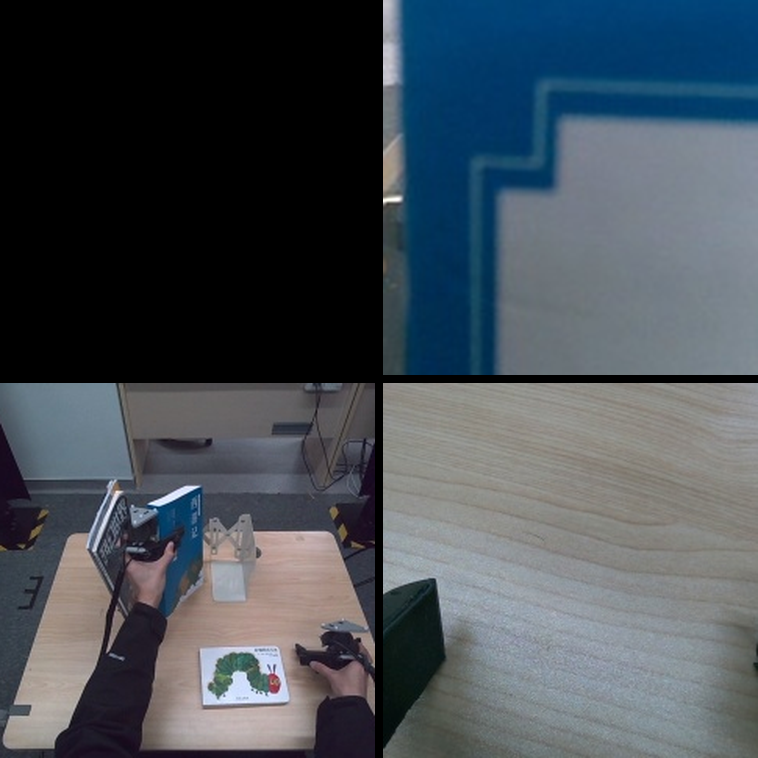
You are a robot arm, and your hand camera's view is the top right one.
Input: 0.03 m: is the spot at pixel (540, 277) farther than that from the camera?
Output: yes
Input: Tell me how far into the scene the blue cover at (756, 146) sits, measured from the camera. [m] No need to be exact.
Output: approximately 0.05 m
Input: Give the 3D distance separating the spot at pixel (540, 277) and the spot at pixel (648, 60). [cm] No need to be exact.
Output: approximately 2 cm
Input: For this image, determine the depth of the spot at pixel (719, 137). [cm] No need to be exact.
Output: approximately 5 cm
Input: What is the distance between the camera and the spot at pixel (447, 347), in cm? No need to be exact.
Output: approximately 5 cm
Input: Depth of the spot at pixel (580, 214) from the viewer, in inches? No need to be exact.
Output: approximately 2 in
